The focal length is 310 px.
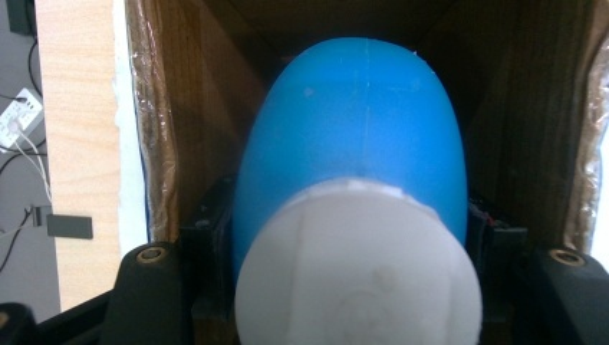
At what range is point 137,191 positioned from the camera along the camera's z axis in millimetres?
256

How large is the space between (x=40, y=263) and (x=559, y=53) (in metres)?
1.42

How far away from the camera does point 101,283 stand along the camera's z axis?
0.29 metres

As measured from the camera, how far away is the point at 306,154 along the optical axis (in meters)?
0.06

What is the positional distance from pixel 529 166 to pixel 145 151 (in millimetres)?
83

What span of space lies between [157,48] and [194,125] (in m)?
0.02

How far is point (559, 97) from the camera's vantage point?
2.76 inches

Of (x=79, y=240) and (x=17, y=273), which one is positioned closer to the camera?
(x=79, y=240)

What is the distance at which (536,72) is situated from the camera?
72mm

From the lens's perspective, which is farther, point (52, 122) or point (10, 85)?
point (10, 85)

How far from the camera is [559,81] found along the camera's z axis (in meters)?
0.07

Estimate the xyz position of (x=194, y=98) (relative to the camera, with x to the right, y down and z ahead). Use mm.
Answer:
(-28, -19, 79)

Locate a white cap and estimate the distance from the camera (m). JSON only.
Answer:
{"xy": [358, 268], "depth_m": 0.052}

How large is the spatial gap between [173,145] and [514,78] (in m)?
0.08

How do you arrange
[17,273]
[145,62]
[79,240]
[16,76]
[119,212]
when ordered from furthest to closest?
[17,273] > [16,76] > [79,240] > [119,212] > [145,62]

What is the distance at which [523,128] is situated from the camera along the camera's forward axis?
0.274 feet

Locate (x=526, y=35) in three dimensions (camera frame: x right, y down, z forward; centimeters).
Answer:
(5.1, -3.1, 7.1)

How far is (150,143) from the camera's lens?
6.5 centimetres

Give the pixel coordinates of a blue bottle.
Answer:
[352, 137]
